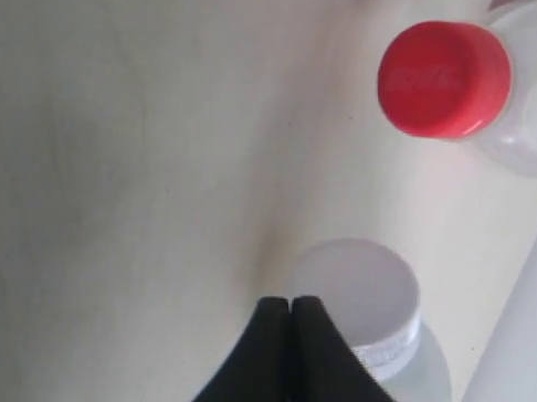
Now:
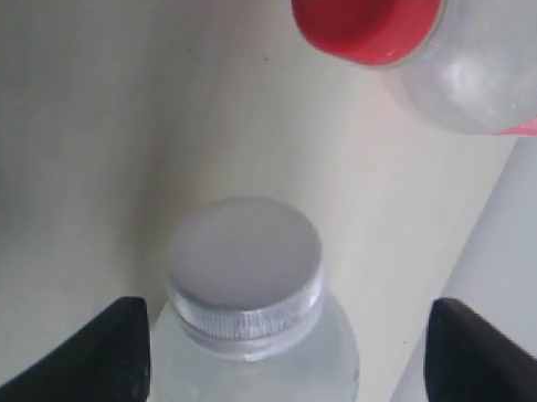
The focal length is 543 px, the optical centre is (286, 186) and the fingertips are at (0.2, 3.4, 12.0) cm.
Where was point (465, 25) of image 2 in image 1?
[526, 89]
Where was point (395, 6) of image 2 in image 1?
[471, 98]
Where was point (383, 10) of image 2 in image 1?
[462, 102]
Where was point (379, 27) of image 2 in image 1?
[458, 115]
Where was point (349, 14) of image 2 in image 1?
[431, 106]
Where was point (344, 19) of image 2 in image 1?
[426, 109]
